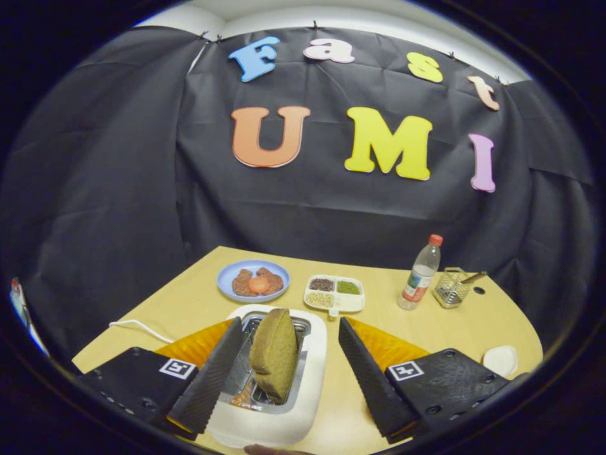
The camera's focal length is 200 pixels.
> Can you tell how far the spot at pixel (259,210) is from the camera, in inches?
The distance between the lens and the spot at pixel (259,210) is 30.9in.
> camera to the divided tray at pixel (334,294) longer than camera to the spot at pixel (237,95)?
no
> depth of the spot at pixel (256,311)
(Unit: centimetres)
From the lens, the spot at pixel (256,311) is about 22.5cm away.
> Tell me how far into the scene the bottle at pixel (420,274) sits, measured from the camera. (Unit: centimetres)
Looking through the camera, the bottle at pixel (420,274) is about 42.6cm away.
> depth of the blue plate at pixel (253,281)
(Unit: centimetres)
The range from the camera to the blue plate at pixel (253,281) is 51.5cm.
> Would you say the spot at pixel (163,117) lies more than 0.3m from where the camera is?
yes
